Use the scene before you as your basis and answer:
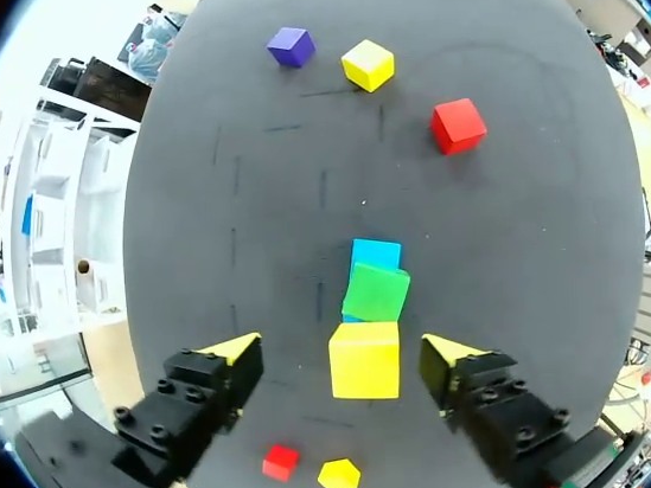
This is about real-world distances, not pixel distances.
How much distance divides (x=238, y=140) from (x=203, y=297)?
0.158 meters

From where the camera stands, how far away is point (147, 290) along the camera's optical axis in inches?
9.96

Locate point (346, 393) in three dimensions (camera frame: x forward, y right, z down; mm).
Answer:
(99, 9, 69)

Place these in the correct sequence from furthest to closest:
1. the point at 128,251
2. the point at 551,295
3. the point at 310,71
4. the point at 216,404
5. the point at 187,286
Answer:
the point at 128,251, the point at 187,286, the point at 310,71, the point at 551,295, the point at 216,404

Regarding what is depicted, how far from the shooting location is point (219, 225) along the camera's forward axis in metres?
0.220

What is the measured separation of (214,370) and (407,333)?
0.486 feet

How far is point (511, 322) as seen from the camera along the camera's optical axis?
153mm

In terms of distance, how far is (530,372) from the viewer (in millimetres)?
144

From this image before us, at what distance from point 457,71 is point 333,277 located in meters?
0.215

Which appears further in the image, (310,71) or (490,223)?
(310,71)

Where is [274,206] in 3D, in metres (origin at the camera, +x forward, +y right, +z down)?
(0.205, -0.043, -0.031)

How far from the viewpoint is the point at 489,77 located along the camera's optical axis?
154 mm

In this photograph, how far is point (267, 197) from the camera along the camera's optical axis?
0.679 ft

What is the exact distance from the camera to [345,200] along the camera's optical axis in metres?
0.189

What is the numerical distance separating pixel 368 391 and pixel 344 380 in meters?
0.012

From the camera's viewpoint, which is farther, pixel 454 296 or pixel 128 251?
pixel 128 251

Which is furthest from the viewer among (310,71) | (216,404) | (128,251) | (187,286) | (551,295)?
(128,251)

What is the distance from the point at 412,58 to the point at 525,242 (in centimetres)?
19.0

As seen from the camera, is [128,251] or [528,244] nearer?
[528,244]

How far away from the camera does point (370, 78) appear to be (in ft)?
0.531

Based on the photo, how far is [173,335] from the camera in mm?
242

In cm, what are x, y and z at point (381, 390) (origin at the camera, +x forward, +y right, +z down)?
(9.6, 2.4, 6.5)

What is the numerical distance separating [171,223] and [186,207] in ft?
0.098
